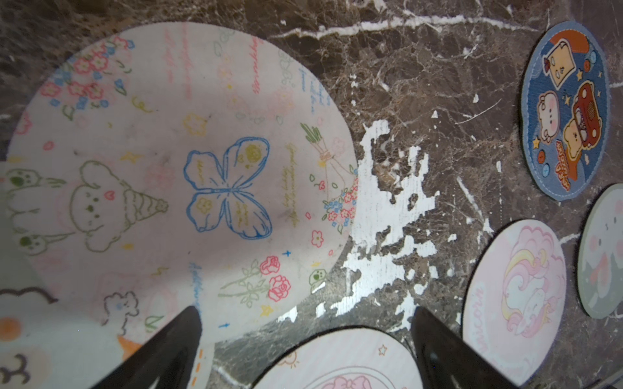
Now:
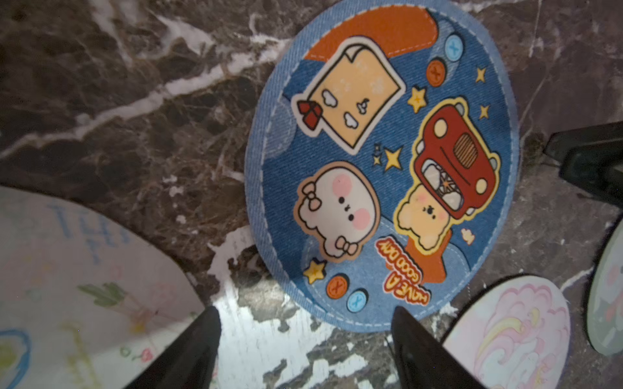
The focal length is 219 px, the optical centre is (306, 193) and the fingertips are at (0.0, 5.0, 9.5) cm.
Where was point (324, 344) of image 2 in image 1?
[414, 224]
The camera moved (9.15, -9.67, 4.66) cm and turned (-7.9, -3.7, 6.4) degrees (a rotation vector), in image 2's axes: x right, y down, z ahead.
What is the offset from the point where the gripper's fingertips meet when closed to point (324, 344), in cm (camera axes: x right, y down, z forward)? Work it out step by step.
Match in image 1: (414, 224)
Lens distortion: small
Without the rotation = (414, 224) rotated by (7.9, 3.7, -6.4) degrees = (433, 181)
Parallax in y = 181 - 344 = -163 px
Pixels from centre = 181 - 193 = -12 px
Depth = (focal length × move down - pixels from centre × move ahead) / parallax = (219 × (-9.67) - (-12) × 4.66) / (-163) = (-2117.73 - (-55.92)) / (-163) = -2061.81 / (-163) = 12.6 cm
Right of the camera ≈ 1.0 cm
Down from the camera ≈ 8.2 cm
Offset = (right, down, depth) - fingertips = (1.0, 8.2, 12.6) - (0.0, 5.0, 9.5) = (1.0, 3.2, 3.1) cm
Is that point where the fingertips would close? no
